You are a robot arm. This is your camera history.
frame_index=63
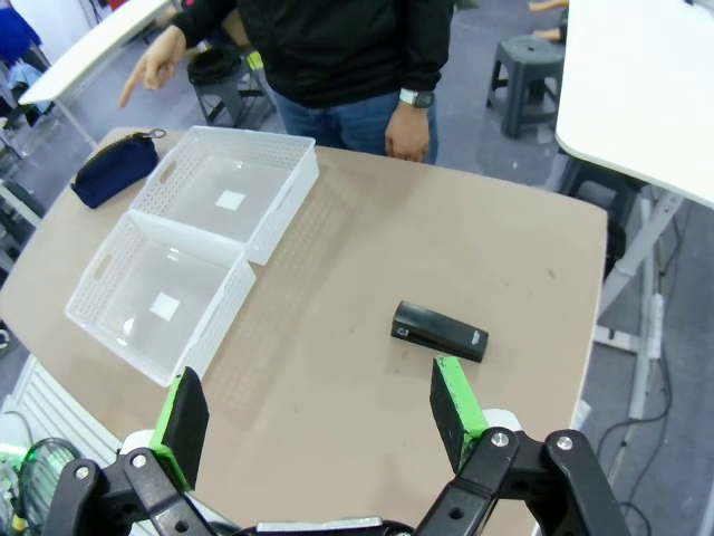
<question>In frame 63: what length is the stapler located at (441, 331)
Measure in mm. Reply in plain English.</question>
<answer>That's around 112 mm.</answer>
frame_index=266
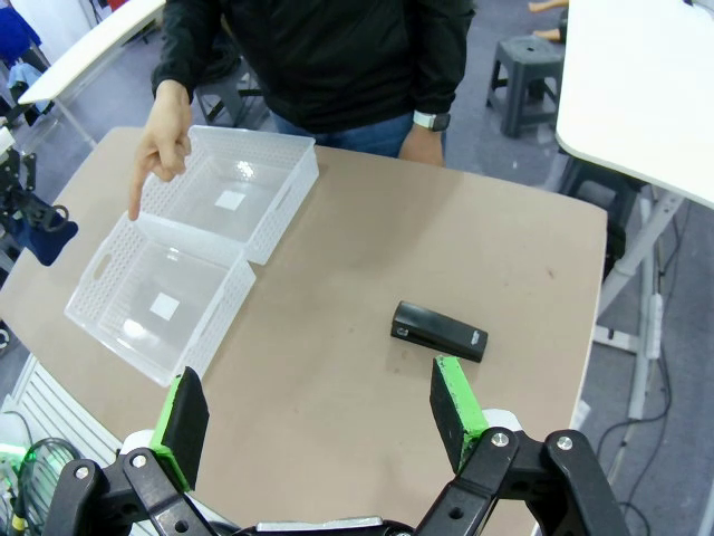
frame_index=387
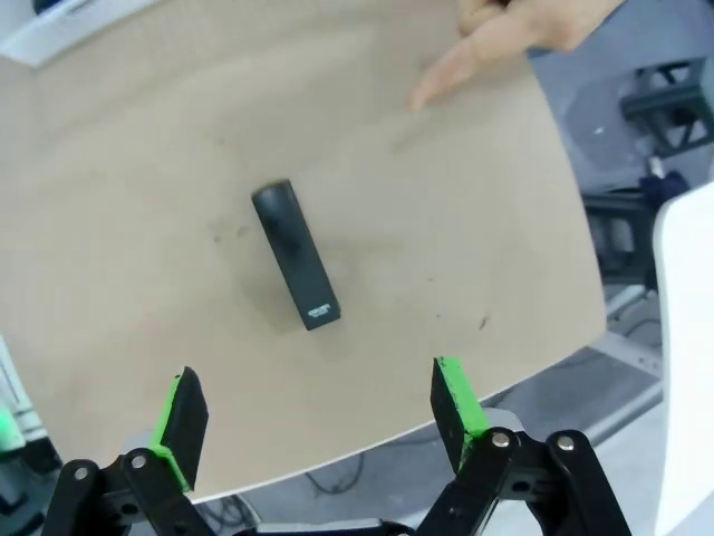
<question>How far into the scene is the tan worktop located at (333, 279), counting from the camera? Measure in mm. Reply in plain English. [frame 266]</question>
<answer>Approximately 565 mm.</answer>
